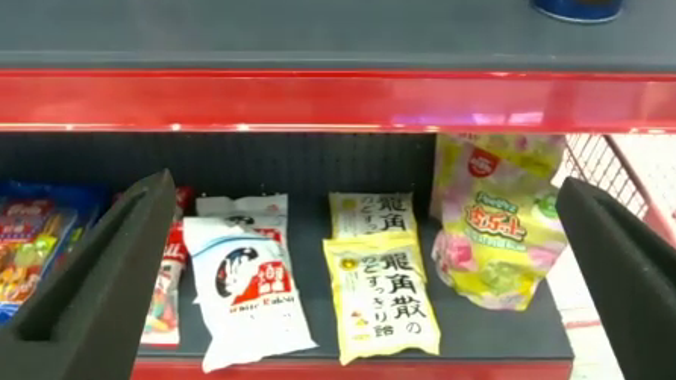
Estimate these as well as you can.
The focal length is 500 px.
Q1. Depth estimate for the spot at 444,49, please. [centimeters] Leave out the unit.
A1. 32.2

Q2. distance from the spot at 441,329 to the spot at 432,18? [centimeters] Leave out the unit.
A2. 39.3

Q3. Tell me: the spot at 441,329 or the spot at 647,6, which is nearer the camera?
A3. spot at 647,6

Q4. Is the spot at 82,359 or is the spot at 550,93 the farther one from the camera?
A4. spot at 550,93

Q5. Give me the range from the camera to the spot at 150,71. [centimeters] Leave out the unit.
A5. 31.1

